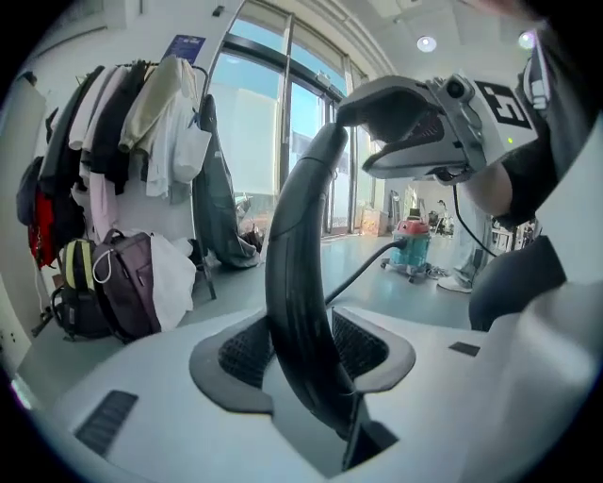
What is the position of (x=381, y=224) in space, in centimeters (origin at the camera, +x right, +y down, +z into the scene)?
(160.4, -30.7, 266.2)

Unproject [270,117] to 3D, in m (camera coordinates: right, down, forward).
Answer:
(-0.387, -1.528, 1.426)

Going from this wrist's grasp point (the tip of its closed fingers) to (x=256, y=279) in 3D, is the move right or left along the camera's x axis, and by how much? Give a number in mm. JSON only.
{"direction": "left", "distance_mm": 320}

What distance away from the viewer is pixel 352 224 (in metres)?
2.817

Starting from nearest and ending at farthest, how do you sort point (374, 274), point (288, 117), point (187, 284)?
point (187, 284) → point (374, 274) → point (288, 117)

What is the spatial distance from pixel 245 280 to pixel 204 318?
39.2 centimetres

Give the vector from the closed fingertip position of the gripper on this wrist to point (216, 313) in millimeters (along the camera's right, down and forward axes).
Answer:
(-420, 300, 468)

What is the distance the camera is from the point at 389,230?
3239 millimetres

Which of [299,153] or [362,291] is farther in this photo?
[299,153]

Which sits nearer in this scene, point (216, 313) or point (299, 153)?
point (216, 313)

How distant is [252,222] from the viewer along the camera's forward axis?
1611 mm

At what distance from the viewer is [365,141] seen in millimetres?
2694

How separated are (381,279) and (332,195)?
5.569ft

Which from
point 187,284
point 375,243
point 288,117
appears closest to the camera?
point 187,284

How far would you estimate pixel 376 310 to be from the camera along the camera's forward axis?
2.067 feet

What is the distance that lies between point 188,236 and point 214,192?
1.323 ft

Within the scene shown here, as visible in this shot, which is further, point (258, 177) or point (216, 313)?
point (258, 177)

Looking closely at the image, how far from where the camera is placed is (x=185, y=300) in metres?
0.495

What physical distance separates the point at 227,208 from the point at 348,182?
7.743 ft

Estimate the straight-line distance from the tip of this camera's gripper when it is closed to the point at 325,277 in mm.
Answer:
928

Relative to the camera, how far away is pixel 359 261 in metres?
1.314

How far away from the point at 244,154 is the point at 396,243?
169.9cm

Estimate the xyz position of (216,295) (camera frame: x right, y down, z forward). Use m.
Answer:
(-0.491, 0.319, 0.713)

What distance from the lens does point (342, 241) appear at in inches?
82.65

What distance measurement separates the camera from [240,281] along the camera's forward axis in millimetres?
895

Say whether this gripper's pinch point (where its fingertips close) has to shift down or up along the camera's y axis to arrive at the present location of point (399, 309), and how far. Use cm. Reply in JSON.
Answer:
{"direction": "down", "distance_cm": 31.3}

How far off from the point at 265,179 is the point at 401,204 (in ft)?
13.074
